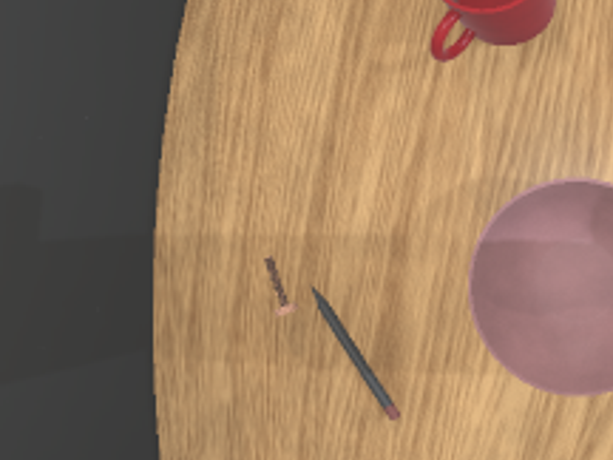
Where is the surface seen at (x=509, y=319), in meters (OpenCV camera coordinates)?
(0.157, 0.068, 0.359)

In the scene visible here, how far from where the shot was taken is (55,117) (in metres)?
0.49

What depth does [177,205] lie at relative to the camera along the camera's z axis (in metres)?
0.57

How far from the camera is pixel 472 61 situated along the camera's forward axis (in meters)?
0.38

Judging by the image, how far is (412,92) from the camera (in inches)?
16.17

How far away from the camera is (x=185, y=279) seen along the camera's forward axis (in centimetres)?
56.9

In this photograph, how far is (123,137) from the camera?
1.888ft

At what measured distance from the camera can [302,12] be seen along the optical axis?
0.46 metres

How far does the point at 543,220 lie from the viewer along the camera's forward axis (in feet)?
1.14

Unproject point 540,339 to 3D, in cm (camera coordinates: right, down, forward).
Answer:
(18.3, 8.4, 35.2)
